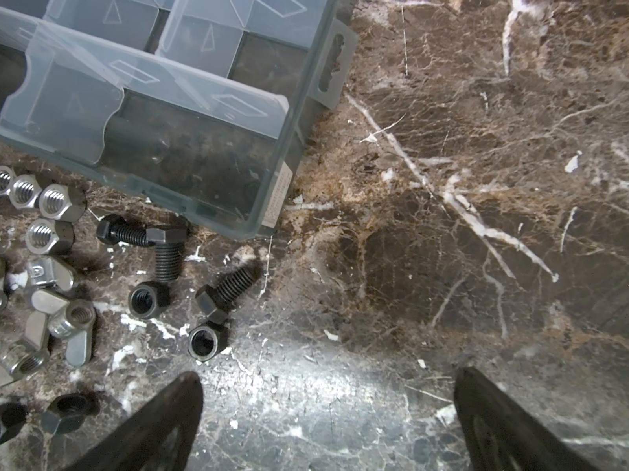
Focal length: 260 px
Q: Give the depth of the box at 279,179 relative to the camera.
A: 143 mm or so.
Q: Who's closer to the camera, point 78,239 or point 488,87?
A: Point 488,87 is in front.
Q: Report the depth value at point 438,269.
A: Roughly 163 mm.
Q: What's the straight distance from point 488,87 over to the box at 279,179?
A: roughly 149 mm
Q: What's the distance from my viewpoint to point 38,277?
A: Somewhere near 190 mm.
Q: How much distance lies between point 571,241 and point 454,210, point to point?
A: Around 70 mm, point to point.
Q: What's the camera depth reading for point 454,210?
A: 164 mm.
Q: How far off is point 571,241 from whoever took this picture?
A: Depth: 151 mm.
